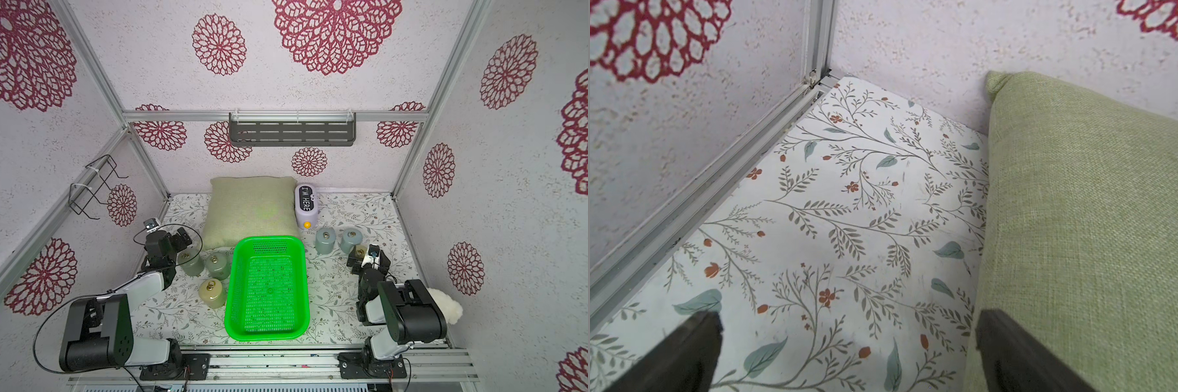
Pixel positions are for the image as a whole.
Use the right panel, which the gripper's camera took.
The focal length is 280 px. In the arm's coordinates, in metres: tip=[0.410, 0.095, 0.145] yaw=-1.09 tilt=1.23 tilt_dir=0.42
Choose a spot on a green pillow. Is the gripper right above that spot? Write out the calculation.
Green pillow: pixel (1129, 242)
Going straight down, the gripper lands at: (821, 388)
Error right in the image: about 0.171 m
Error up in the image: about 0.056 m
Image right, in the arm's axes = (cos(yaw), sin(yaw)) = (cos(-1.09), sin(-1.09)) = (0.462, -0.887)
Image up, in the arm's axes = (-sin(yaw), cos(yaw)) = (0.887, 0.462)
Move = error right * image right + error up * image up = 0.171 * (0.462, -0.887) + 0.056 * (0.887, 0.462) = (0.129, -0.126) m
Target = tip + move = (0.410, 0.095) + (0.129, -0.126) = (0.539, -0.031) m
Distance to move = sqrt(0.129^2 + (-0.126)^2) = 0.180 m
Lined up (within 0.02 m)? 0.180 >= 0.02, so no
